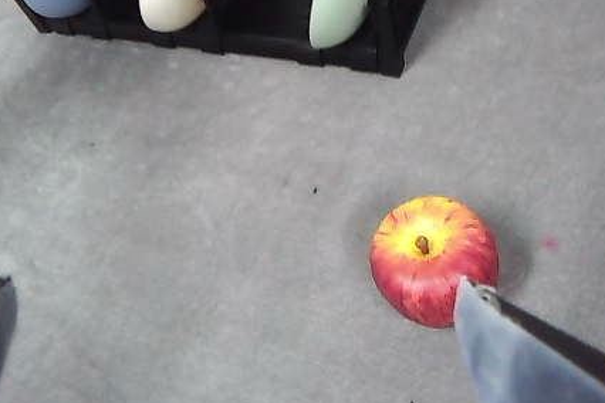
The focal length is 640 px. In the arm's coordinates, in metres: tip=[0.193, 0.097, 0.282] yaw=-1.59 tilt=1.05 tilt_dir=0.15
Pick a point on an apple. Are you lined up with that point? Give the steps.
Apple: pixel (431, 243)
Where the gripper would land, going straight down: below the image
Error right in the image ≈ 0.046 m
Error up in the image ≈ 0.127 m
Image right, in the arm's axes = (cos(yaw), sin(yaw)) = (cos(-1.59), sin(-1.59)) = (-0.019, -1.000)
Image up, in the arm's axes = (-sin(yaw), cos(yaw)) = (1.000, -0.019)
Move = error right × image right + error up × image up = 0.046 × (-0.019, -1.000) + 0.127 × (1.000, -0.019) = (0.126, -0.048) m
Goal = tip + move = (0.193, 0.097) + (0.126, -0.048) = (0.319, 0.049) m
Distance to move = √(0.126² + (-0.048)²) = 0.135 m
Lined up (within 0.02 m)? 0.135 ≥ 0.02, so no
